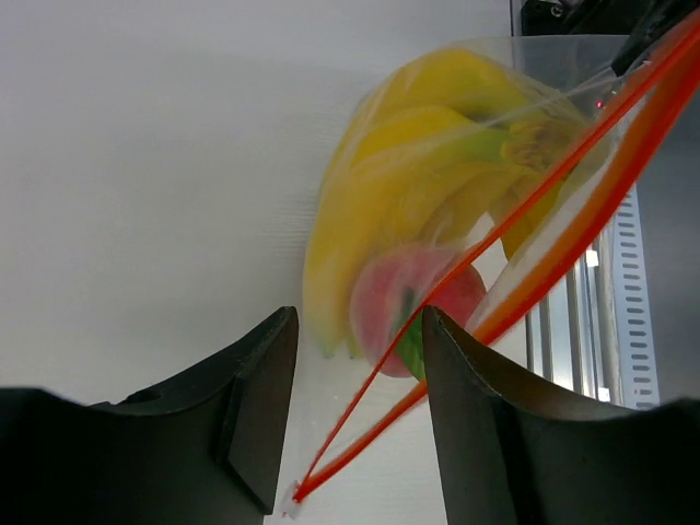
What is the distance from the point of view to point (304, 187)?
1.246 feet

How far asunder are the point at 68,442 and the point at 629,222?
0.503 m

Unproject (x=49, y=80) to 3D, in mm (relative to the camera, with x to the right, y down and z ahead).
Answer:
(-260, -155, 359)

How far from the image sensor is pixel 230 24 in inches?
15.76

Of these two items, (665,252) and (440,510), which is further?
(665,252)

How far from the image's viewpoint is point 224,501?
7.4 centimetres

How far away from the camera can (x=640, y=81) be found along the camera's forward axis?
0.127 m

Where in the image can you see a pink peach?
(383, 306)

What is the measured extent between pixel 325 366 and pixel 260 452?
257 millimetres

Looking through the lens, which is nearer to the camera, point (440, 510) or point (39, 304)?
point (39, 304)

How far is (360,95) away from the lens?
16.12 inches

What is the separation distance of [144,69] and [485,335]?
37.9 centimetres

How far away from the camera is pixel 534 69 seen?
17.13 inches

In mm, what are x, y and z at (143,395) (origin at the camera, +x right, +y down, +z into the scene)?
(-38, 24, 76)

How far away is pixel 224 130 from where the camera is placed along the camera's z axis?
377 millimetres

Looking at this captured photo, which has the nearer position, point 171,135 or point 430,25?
point 171,135

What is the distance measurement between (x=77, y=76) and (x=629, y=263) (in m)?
0.542

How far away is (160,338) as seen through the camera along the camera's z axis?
0.332m
